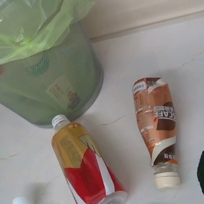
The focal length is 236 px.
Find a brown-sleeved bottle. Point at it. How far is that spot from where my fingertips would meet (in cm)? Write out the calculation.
Where the fingertips would meet: pixel (84, 161), depth ≈ 9.4 cm
Brown-sleeved bottle: pixel (156, 123), depth ≈ 34.1 cm
Forward = object depth - fingertip depth = 34.1 - 9.4 = 24.7 cm
Right of the fingertips ≈ 10.9 cm
Down from the fingertips ≈ 3.2 cm
Distance = √(forward² + right² + down²) = √(24.7² + 10.9² + 3.2²) = 27.2 cm
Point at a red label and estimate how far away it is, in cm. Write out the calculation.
Pixel: (87, 164)
Edges: (66, 178), (100, 155)
Size in pixels = √((100 - 66)² + (178 - 155)²) = 41 px
Real size ≈ 6.1 cm
Distance from the camera = focal length × real size / size in pixels = 236 × 6.1 / 41 = 35.1 cm
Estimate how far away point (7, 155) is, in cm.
49.4
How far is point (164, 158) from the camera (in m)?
0.322
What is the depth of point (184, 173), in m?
0.333
